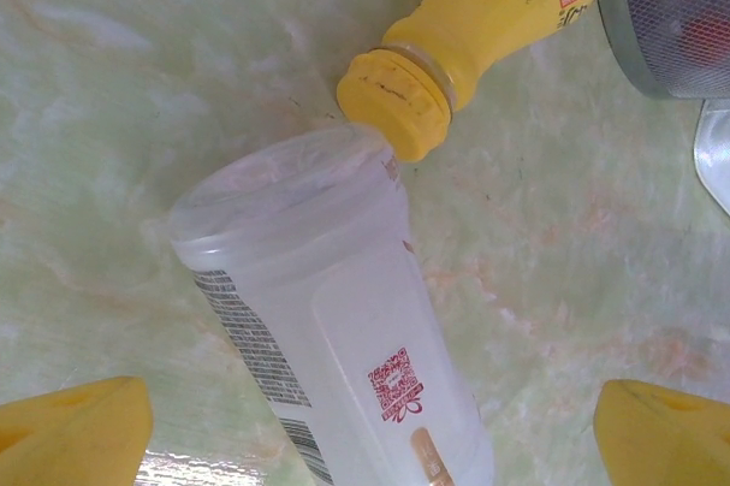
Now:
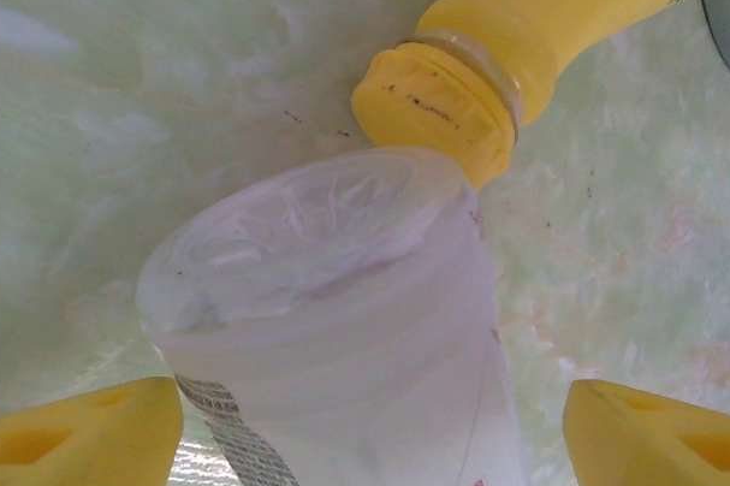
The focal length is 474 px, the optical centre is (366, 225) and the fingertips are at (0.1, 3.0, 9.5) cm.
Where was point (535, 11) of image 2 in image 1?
[462, 30]
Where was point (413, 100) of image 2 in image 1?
[379, 86]
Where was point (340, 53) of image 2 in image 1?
[328, 58]
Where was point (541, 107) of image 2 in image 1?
[469, 97]
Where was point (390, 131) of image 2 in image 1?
[363, 109]
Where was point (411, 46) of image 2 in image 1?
[379, 51]
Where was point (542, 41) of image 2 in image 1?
[468, 51]
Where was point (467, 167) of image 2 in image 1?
[417, 133]
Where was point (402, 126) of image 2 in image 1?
[372, 105]
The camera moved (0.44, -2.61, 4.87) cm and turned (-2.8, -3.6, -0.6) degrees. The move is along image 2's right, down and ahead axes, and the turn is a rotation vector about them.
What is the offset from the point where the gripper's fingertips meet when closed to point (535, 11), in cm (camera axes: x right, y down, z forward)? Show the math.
Same point in image 1: (462, 30)
Lens distortion: small
Corrected for the turn = (462, 30) rotated by (2.8, 3.6, 0.6) degrees = (498, 0)
Parallax in x = 498 - 535 = -37 px
Pixels from centre = 498 - 366 = 132 px
Depth = (focal length * move right - pixels from centre * move ahead) / parallax = (474 * 0.44 - 132 * 4.87) / (-37) = (208.56 - 642.84) / (-37) = -434.28 / (-37) = 11.7 cm
Right of the camera = (x - centre x) * depth / focal length = (535 - 366) * 11.7 / 474 = 4.2 cm
Down from the camera = (y - centre y) * depth / focal length = (11 - 225) * 11.7 / 474 = -5.3 cm
Offset = (right, down, depth) - fingertips = (4.2, -5.3, 11.7) - (0.1, 3.0, 9.5) = (4.1, -8.3, 2.2) cm
Between the fingers? no
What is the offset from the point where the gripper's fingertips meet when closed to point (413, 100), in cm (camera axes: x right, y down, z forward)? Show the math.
Same point in image 1: (379, 86)
Lens distortion: small
Corrected for the turn = (379, 86) rotated by (2.8, 3.6, 0.6) degrees = (411, 60)
Parallax in y = 60 - 100 = -40 px
Pixels from centre = 60 - 225 = -165 px
Depth = (focal length * move down - pixels from centre * move ahead) / parallax = (474 * (-2.61) - (-165) * 4.87) / (-40) = (-1237.14 - (-803.55)) / (-40) = -433.59 / (-40) = 10.8 cm
Right of the camera = (x - centre x) * depth / focal length = (413 - 366) * 10.8 / 474 = 1.1 cm
Down from the camera = (y - centre y) * depth / focal length = (100 - 225) * 10.8 / 474 = -2.8 cm
Offset = (right, down, depth) - fingertips = (1.1, -2.8, 10.8) - (0.1, 3.0, 9.5) = (1.0, -5.8, 1.3) cm
Between the fingers? no
